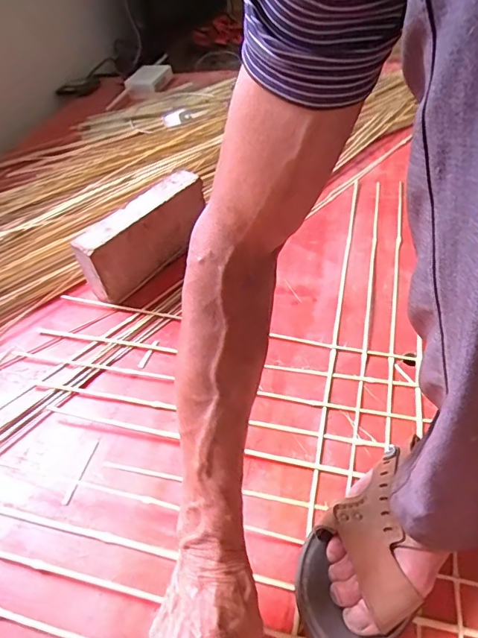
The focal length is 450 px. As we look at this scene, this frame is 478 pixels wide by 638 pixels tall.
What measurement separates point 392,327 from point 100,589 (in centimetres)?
45.6

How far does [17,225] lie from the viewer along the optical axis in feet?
2.62

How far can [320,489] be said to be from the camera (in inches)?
18.53

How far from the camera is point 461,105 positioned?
0.478 feet

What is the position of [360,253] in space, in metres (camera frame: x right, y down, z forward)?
(0.197, -0.107, 0.729)

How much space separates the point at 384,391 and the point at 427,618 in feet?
0.77

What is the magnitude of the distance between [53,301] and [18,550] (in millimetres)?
377

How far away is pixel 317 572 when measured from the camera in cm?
39.5

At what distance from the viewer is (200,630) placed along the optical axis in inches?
12.33

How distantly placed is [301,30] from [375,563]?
1.266ft

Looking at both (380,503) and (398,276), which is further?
(398,276)

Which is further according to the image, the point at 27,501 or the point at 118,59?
the point at 118,59

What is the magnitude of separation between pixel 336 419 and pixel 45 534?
13.21 inches

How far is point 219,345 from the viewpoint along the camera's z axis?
34.3cm

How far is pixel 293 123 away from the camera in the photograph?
0.26 meters

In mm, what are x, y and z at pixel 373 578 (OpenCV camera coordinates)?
(110, 212, 368)

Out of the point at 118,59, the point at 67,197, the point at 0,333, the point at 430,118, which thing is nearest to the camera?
the point at 430,118

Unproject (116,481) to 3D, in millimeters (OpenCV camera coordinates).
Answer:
(-135, 179, 497)

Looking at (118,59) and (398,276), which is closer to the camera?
(398,276)

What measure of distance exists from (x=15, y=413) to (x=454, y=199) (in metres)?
0.57

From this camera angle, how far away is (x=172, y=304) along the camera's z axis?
68.5 centimetres

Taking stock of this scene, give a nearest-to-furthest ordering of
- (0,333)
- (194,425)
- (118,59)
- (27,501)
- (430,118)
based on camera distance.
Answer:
(430,118) < (194,425) < (27,501) < (0,333) < (118,59)

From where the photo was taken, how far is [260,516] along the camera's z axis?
0.46 metres
